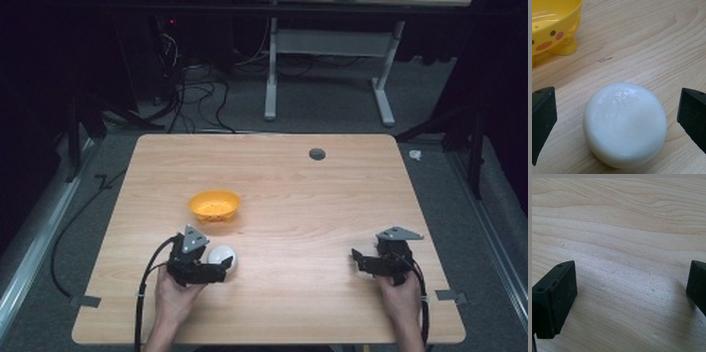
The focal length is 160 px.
which one closer to camera, the white soap @ column 625, row 122 or pixel column 662, row 65?
white soap @ column 625, row 122

How far off is pixel column 620, row 116 from whoever took this picture, in cm? A rough figure will do.
12

10 cm — is pixel column 559, row 35 closer than that to the camera? (Y/N)
N

Compute the norm of the vector from the white soap @ column 625, row 122 to pixel column 677, row 72. Give it in cm. A rough figure will do.
11

Pixel column 616, row 23 or pixel column 630, row 69: which one is farther away from the camera?
pixel column 616, row 23

From the camera's point of view, which is nearer: pixel column 553, row 78 or pixel column 677, row 72?
pixel column 553, row 78

